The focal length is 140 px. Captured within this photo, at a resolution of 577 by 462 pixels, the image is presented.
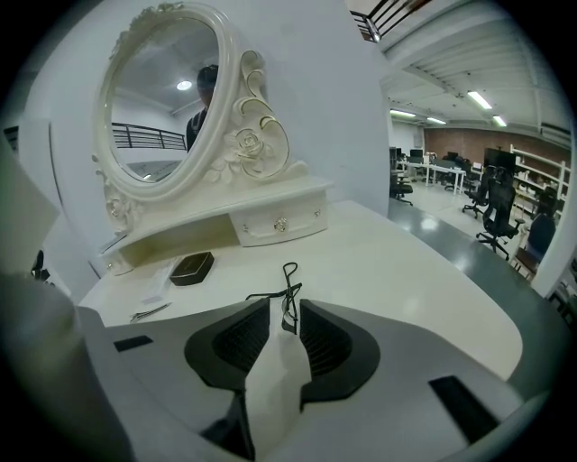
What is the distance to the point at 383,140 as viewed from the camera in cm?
31.3

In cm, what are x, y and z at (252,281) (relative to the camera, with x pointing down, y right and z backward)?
(6.6, -4.6, -17.5)

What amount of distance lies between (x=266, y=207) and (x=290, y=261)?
0.303 feet

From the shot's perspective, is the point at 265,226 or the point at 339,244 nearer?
the point at 339,244

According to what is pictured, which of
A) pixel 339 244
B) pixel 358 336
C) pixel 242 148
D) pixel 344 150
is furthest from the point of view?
pixel 344 150

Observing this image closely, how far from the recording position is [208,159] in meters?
0.267

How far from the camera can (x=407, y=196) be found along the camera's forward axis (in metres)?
2.410

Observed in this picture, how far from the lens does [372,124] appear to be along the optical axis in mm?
287

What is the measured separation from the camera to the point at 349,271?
156 millimetres

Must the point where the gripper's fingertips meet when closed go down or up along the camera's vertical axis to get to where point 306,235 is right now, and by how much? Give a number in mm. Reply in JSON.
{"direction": "up", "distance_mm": 49}

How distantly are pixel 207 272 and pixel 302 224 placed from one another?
0.184 meters

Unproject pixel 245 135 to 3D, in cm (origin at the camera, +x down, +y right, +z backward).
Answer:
(-21.1, -9.0, -25.4)

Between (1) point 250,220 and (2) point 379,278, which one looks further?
(1) point 250,220

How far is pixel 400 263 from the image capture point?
0.142 m

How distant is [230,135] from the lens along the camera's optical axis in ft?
0.826

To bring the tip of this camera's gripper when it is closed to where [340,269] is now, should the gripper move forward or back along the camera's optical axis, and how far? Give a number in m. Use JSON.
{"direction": "forward", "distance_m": 0.056}

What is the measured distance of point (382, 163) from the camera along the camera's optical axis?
347 millimetres

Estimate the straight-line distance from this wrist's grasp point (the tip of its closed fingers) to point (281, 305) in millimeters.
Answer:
37

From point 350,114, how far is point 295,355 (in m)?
0.466

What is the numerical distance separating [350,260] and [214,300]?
0.188 metres

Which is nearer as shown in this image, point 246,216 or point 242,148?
point 246,216

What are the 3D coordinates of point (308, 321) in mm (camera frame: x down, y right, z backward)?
(65, 16, -89)

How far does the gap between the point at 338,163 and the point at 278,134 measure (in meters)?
0.169

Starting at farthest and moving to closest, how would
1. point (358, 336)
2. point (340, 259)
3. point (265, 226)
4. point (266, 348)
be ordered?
1. point (265, 226)
2. point (340, 259)
3. point (266, 348)
4. point (358, 336)

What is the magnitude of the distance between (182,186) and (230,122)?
192 mm

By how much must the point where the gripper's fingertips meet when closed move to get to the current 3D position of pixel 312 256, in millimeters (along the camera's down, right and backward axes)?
(-18, 44, -90)

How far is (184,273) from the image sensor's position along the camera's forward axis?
0.609ft
